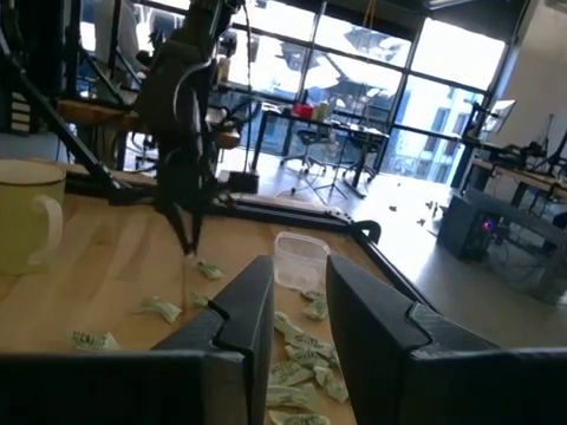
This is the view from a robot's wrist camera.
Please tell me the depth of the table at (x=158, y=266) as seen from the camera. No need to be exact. approx. 0.54 m
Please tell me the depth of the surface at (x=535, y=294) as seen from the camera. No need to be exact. approx. 3.16 m
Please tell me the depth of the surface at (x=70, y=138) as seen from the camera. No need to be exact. approx. 0.67 m
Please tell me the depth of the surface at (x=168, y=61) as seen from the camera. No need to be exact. approx. 0.41 m
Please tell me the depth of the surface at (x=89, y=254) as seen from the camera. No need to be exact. approx. 0.52 m
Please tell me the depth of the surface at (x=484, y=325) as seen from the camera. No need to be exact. approx. 2.47 m
